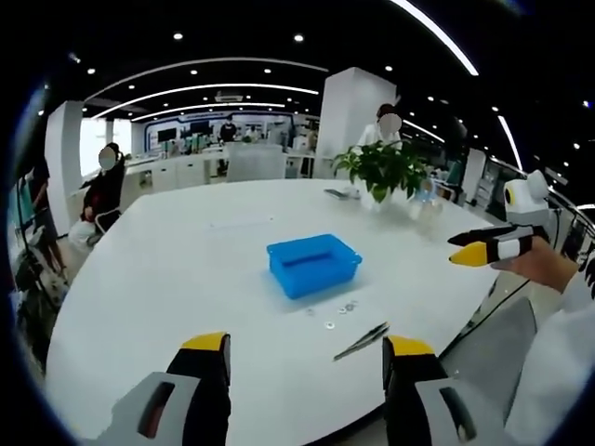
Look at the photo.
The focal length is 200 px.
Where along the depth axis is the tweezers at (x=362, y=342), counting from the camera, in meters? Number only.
0.281
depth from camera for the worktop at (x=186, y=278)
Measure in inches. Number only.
14.1
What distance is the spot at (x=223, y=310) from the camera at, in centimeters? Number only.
30.8
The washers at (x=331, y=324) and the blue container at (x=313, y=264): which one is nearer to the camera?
washers
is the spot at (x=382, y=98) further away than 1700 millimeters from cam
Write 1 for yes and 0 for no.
1
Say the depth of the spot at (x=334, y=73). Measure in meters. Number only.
2.829
